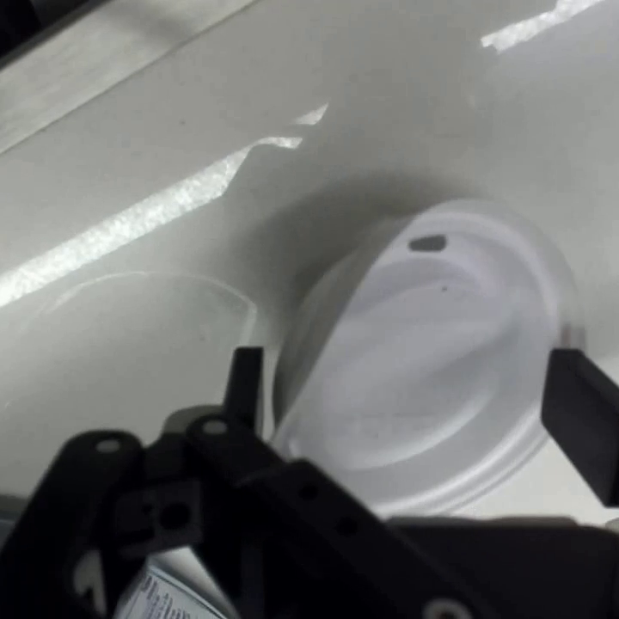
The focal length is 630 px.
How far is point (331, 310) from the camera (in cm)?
15.6
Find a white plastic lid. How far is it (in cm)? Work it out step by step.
Position in the image: (428, 369)
Endpoints: (317, 283), (540, 422)
Apparent size = sqrt((540 - 317)^2 + (422 - 283)^2) = 263 px
Physical size ≈ 7.1 cm
Depth = focal length * physical size / apparent size = 630 * 7.1 / 263 = 17.0 cm
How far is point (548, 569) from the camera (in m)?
0.087
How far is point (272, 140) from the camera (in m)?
0.157
